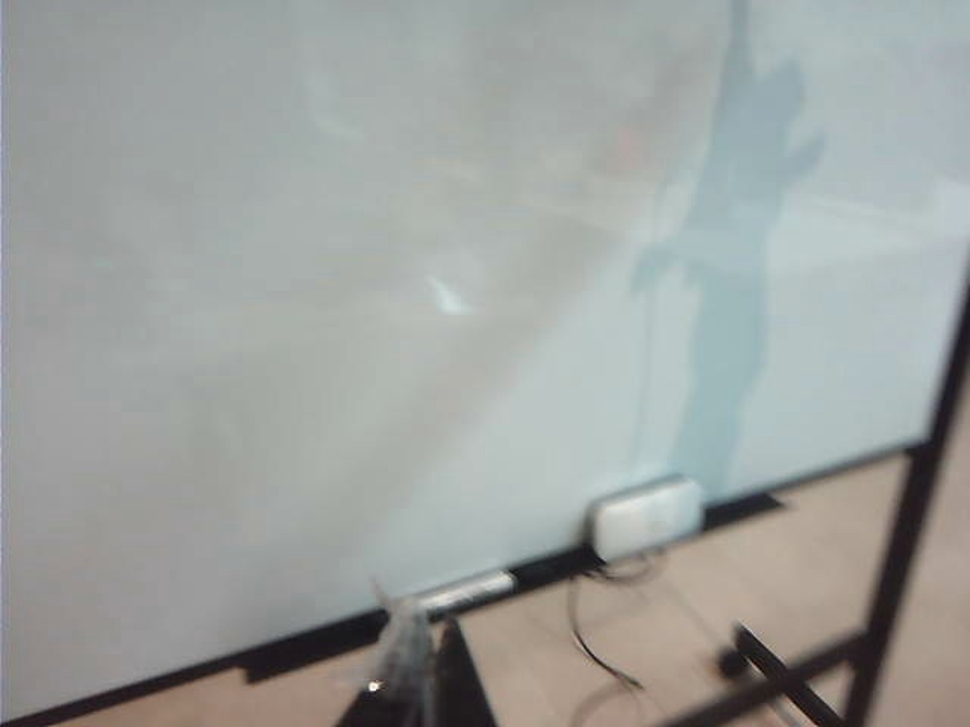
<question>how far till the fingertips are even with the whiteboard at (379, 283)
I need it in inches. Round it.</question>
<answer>Roughly 16 inches ahead of the tips.</answer>
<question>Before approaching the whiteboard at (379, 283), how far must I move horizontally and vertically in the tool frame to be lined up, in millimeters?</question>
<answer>You'd move 83 millimeters left and 115 millimeters down.</answer>
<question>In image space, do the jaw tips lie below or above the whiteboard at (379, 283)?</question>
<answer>The jaw tips appear below the whiteboard at (379, 283) in the camera image.</answer>
